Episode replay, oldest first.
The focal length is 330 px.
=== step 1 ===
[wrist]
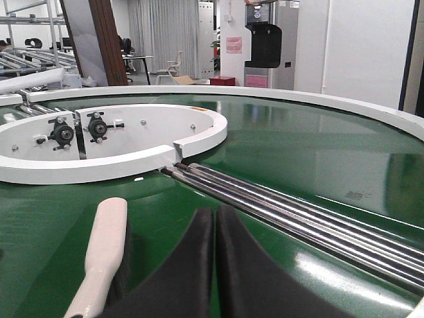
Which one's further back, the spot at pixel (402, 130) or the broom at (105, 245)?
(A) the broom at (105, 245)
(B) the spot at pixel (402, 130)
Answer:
B
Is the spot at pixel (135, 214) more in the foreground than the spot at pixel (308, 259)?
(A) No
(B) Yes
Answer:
A
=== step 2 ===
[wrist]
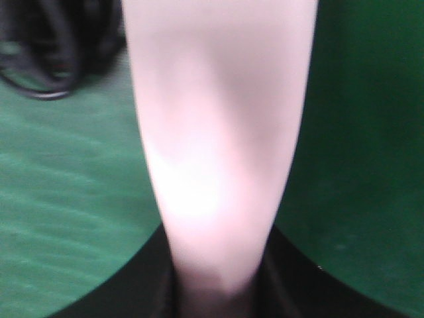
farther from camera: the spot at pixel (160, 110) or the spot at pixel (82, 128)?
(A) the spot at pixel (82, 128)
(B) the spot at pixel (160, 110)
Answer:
A
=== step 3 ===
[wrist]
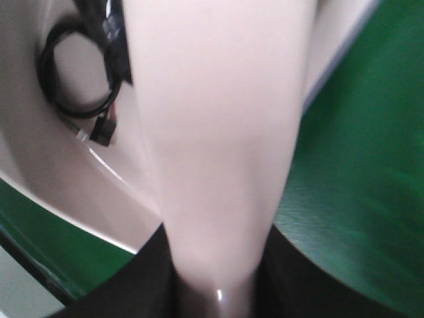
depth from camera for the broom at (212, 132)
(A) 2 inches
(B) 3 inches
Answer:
B
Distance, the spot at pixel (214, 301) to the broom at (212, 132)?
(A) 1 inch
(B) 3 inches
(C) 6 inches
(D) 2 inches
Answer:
D
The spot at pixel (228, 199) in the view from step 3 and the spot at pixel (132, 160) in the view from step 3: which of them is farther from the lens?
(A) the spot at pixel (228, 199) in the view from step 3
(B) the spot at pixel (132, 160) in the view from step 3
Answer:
B
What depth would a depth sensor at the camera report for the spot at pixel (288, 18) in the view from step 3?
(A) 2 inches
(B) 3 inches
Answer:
B
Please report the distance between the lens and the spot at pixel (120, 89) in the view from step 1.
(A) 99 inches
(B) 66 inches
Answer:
B
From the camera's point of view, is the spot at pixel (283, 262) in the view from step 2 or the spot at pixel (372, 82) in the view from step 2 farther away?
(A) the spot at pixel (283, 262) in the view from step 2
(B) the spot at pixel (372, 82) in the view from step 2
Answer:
B
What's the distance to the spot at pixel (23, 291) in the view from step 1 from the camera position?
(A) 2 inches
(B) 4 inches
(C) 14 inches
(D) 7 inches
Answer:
C
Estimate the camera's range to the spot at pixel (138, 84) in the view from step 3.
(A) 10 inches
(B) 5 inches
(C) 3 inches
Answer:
C
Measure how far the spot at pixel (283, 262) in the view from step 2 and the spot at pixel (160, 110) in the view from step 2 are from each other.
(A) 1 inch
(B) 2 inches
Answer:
B
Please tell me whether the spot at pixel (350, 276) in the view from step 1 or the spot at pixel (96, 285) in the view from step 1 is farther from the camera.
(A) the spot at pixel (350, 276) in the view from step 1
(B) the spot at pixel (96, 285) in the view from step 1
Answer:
A
